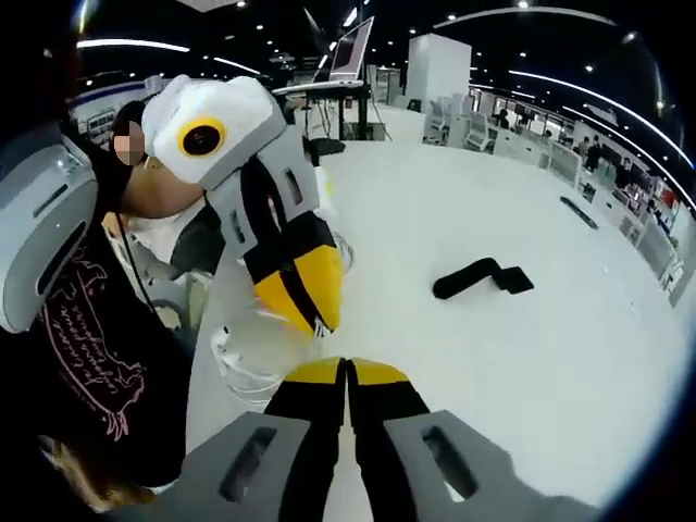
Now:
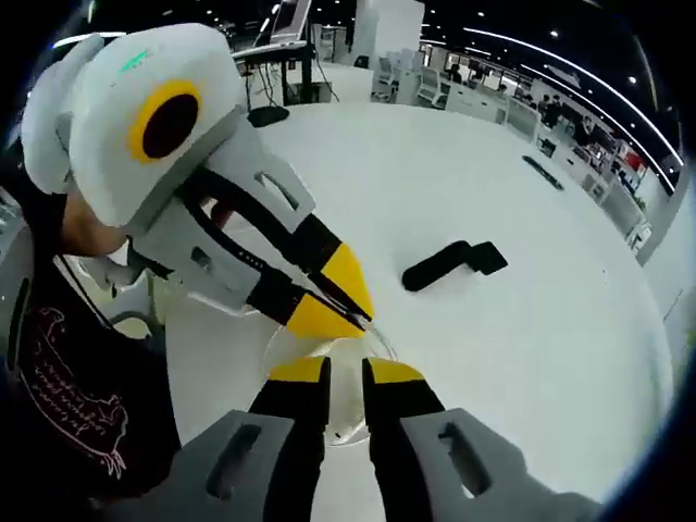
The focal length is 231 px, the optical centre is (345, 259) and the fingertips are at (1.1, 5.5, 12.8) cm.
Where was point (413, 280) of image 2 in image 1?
[443, 288]
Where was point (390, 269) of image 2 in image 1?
[423, 278]
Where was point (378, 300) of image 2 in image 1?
[408, 302]
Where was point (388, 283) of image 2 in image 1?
[420, 288]
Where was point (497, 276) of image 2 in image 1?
[523, 297]
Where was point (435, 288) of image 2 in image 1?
[461, 299]
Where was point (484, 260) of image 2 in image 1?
[511, 281]
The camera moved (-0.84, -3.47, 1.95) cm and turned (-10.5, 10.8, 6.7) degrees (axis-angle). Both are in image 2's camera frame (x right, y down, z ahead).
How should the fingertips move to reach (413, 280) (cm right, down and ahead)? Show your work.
Same point in image 1: (443, 288)
Lens distortion: small
Corrected for the turn = (443, 288) rotated by (10.5, -10.8, -6.7) degrees = (395, 237)
Parallax in y = 237 − 280 = -43 px
Pixels from centre = 237 − 259 = -22 px
Depth = (focal length × move down − pixels from centre × move ahead) ÷ parallax = (231 × (-3.47) − (-22) × 1.95) ÷ (-43) = (-801.57 − (-42.9)) ÷ (-43) = -758.67 ÷ (-43) = 17.6 cm
Right of the camera ≈ 5.4 cm
Down from the camera ≈ 1.6 cm
From the fingertips = (right, down, depth) − fingertips = (5.4, 1.6, 17.6) − (1.1, 5.5, 12.8) = (4.3, -3.9, 4.8) cm
Would the fingertips close on that exact spot? no
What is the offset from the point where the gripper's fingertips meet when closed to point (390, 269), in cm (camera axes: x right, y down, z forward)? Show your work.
Same point in image 1: (423, 278)
Lens distortion: small
Corrected for the turn = (423, 278) rotated by (10.5, -10.8, -6.7) degrees = (376, 229)
Parallax in y = 229 − 269 = -40 px
Pixels from centre = 229 − 259 = -30 px
Depth = (focal length × move down − pixels from centre × move ahead) ÷ parallax = (231 × (-3.47) − (-30) × 1.95) ÷ (-40) = (-801.57 − (-58.5)) ÷ (-40) = -743.07 ÷ (-40) = 18.6 cm
Right of the camera = (x − centre x) × depth ÷ focal length = (390 − 345) × 18.6 ÷ 231 = 3.6 cm
Down from the camera = (y − centre y) × depth ÷ focal length = (269 − 259) × 18.6 ÷ 231 = 0.8 cm
From the fingertips = (right, down, depth) − fingertips = (3.6, 0.8, 18.6) − (1.1, 5.5, 12.8) = (2.5, -4.7, 5.8) cm
Would the fingertips close on that exact spot? no
